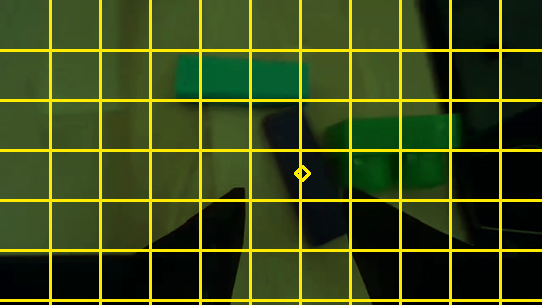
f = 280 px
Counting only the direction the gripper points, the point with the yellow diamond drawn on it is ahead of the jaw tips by 4.0 cm.
